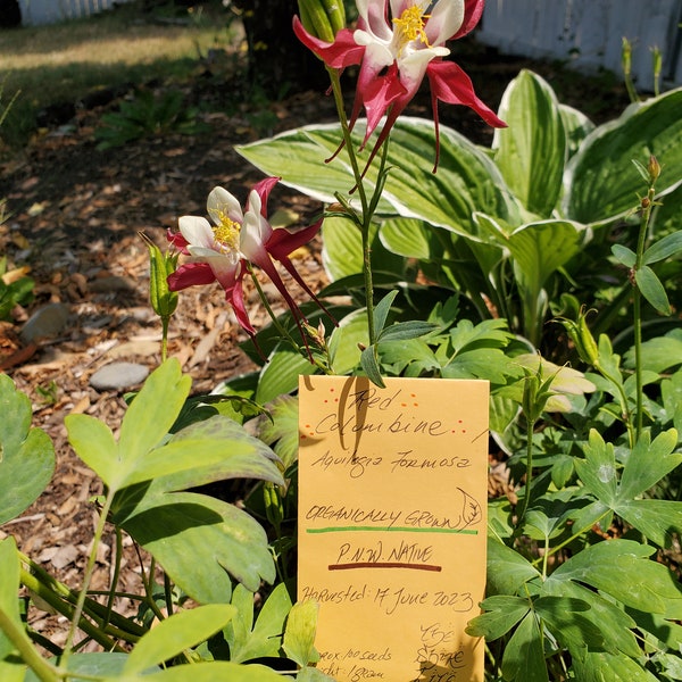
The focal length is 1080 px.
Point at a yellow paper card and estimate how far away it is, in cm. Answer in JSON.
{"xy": [393, 524], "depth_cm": 41.1}
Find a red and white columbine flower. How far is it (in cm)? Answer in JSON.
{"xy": [238, 248], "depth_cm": 39.5}
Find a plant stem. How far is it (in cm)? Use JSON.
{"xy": [364, 204], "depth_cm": 39.4}
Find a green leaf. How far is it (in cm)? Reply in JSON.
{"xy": [404, 177], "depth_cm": 66.5}
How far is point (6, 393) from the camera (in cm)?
37.0
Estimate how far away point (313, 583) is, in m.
0.416
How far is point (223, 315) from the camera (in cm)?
82.3
